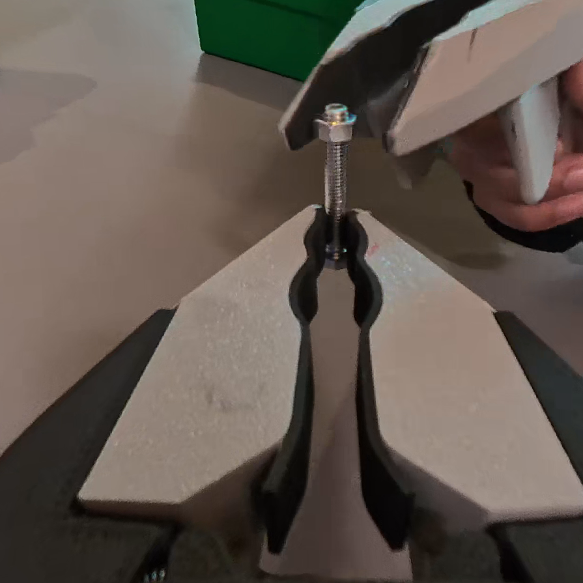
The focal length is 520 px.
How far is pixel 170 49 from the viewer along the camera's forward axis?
0.390 metres

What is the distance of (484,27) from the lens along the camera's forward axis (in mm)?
109

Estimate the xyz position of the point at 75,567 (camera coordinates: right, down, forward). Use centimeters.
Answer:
(-2.3, 3.0, 6.3)

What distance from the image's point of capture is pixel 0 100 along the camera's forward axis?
326mm

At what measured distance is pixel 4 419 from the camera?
199 mm

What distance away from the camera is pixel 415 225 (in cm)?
28.6

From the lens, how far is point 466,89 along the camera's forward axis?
0.106 m

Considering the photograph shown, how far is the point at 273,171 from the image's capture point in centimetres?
30.6

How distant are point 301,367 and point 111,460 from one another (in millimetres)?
30

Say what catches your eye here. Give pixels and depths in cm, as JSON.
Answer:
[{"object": "grey table", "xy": [51, 245], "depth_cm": 25.4}, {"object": "silver nut", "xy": [335, 127], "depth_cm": 12.0}]

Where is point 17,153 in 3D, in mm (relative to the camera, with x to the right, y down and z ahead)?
(-147, -77, 296)

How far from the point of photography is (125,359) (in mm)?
88
